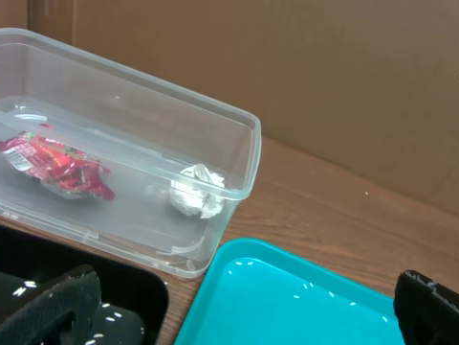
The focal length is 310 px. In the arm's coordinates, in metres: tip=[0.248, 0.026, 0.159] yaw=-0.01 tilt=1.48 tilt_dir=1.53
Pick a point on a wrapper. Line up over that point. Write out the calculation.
Wrapper: at (57, 166)
Going straight down, the gripper lands: below the picture
Gap right in the picture ≈ -0.127 m
Gap up in the picture ≈ 0.151 m
Picture right, in the arm's axes = (cos(yaw), sin(yaw)) = (cos(-0.01), sin(-0.01)) = (1.000, -0.010)
Picture up, in the arm's axes = (-sin(yaw), cos(yaw)) = (0.010, 1.000)
Move = gap right * picture right + gap up * picture up = -0.127 * (1.000, -0.010) + 0.151 * (0.010, 1.000) = (-0.125, 0.152) m
New position = tip + move = (0.248, 0.026) + (-0.125, 0.152) = (0.123, 0.178) m
Distance to move = sqrt((-0.125)^2 + 0.152^2) = 0.197 m
Lined up before moving (within 0.02 m)? 0.197 >= 0.02, so no
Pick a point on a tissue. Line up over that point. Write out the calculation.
Tissue: at (198, 188)
Going straight down, the gripper lands: below the picture
Gap right in the picture ≈ -0.015 m
Gap up in the picture ≈ 0.134 m
Picture right, in the arm's axes = (cos(yaw), sin(yaw)) = (cos(-0.01), sin(-0.01)) = (1.000, -0.010)
Picture up, in the arm's axes = (-sin(yaw), cos(yaw)) = (0.010, 1.000)
Move = gap right * picture right + gap up * picture up = -0.015 * (1.000, -0.010) + 0.134 * (0.010, 1.000) = (-0.014, 0.134) m
New position = tip + move = (0.248, 0.026) + (-0.014, 0.134) = (0.234, 0.160) m
Distance to move = sqrt((-0.014)^2 + 0.134^2) = 0.135 m
Lined up before moving (within 0.02 m)? 0.135 >= 0.02, so no
